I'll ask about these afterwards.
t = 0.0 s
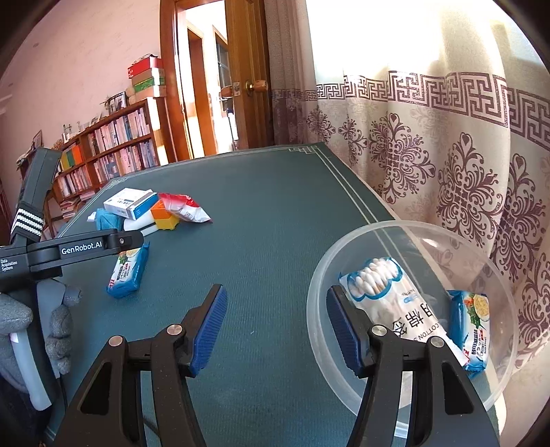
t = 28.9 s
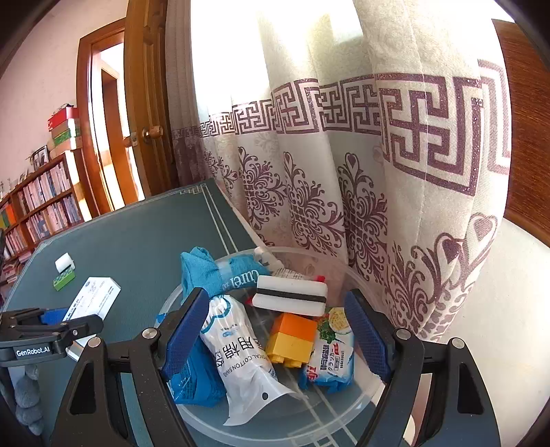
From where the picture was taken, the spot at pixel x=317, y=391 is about 14 centimetres away.
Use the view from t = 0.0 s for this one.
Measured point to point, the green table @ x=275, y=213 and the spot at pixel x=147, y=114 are 138 centimetres apart.
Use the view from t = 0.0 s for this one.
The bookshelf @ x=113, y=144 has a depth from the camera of 121 centimetres.
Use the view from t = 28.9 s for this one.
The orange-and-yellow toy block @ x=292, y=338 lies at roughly 16 centimetres from the camera.
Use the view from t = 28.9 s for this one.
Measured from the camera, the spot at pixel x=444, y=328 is 9 centimetres away.
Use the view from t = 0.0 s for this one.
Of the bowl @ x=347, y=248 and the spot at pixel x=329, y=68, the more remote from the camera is the spot at pixel x=329, y=68.
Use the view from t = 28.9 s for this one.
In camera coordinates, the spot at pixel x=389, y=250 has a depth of 13 centimetres.
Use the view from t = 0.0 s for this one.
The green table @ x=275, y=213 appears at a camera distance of 32 centimetres.
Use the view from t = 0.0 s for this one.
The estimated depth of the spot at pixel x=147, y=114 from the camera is 107 centimetres.
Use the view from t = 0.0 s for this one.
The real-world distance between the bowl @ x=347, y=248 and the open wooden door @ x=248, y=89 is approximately 75 centimetres.
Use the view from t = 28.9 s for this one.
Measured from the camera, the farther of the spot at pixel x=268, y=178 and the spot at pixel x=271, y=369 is the spot at pixel x=268, y=178.
